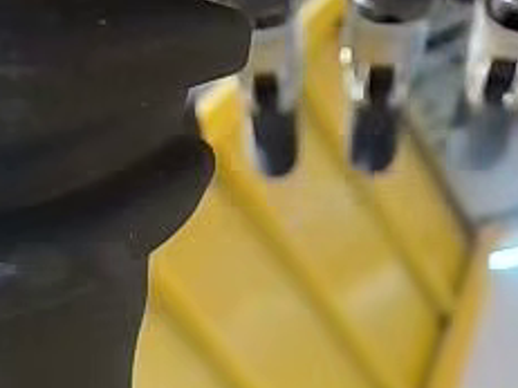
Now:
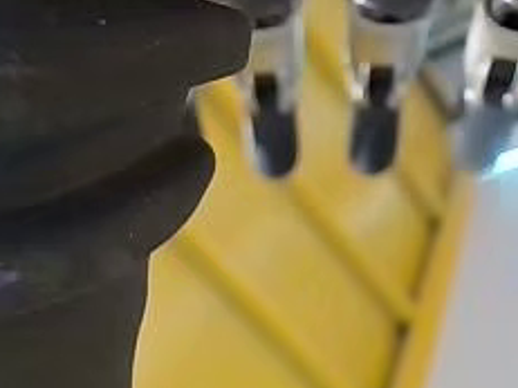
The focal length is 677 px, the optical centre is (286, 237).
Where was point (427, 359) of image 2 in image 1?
out of view
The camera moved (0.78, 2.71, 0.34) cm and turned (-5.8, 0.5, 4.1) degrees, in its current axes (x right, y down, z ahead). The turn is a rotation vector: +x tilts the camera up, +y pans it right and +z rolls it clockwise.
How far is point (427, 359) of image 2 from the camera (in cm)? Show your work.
Same point in image 1: out of view, so can't triangulate
Depth by eye ≈ 91.5 cm
